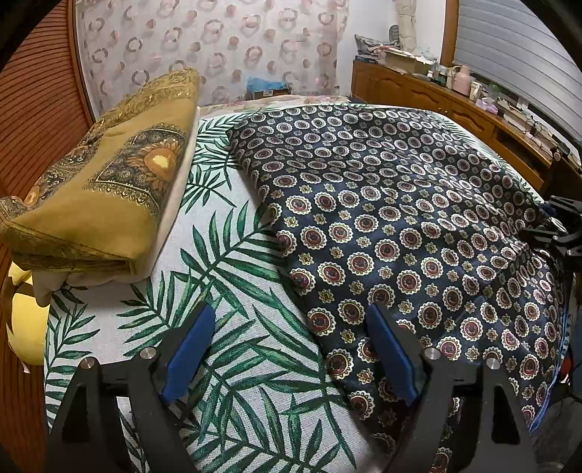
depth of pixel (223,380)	0.09 meters
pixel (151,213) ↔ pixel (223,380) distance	0.10 meters
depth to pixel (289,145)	0.20 meters
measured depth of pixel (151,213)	0.12 meters
